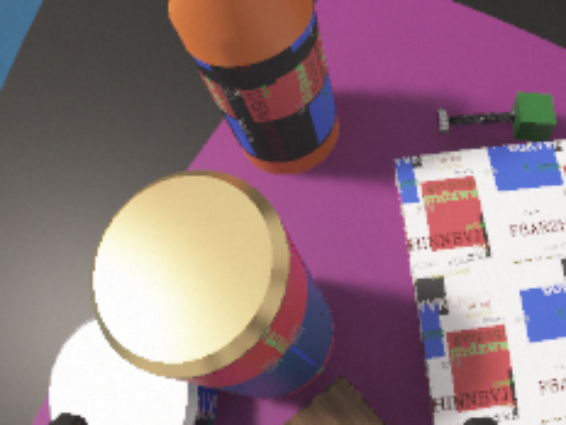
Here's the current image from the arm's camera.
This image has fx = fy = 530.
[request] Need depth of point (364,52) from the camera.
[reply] 32.2 centimeters from the camera.
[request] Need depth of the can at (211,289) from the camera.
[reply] 15.0 centimeters from the camera.
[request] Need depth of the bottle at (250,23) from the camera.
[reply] 19.0 centimeters from the camera.
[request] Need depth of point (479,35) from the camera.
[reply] 31.2 centimeters from the camera.
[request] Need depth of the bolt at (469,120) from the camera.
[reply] 27.9 centimeters from the camera.
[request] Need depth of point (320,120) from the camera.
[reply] 26.7 centimeters from the camera.
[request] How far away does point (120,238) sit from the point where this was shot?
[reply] I'd say 16.3 centimeters.
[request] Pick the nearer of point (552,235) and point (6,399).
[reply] Going with point (552,235).
